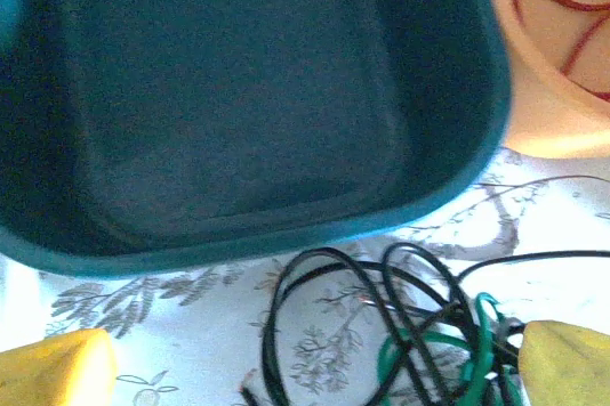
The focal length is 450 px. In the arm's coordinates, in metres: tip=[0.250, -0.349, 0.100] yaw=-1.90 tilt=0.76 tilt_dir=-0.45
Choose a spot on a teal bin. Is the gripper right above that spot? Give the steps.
Teal bin: pixel (178, 90)
Going straight down, the gripper lands at: (292, 338)
Gap right in the image ≈ -0.049 m
Gap up in the image ≈ 0.102 m
Image right, in the arm's axes = (cos(yaw), sin(yaw)) = (cos(-1.90), sin(-1.90)) = (-0.323, -0.946)
Image up, in the arm's axes = (-sin(yaw), cos(yaw)) = (0.946, -0.323)
Move = gap right × image right + gap up × image up = -0.049 × (-0.323, -0.946) + 0.102 × (0.946, -0.323) = (0.112, 0.013) m
Target = tip + move = (0.250, -0.349) + (0.112, 0.013) = (0.362, -0.336) m
Length of the move = √(0.112² + 0.013²) = 0.113 m
Lined up (within 0.02 m)? 0.113 ≥ 0.02, so no
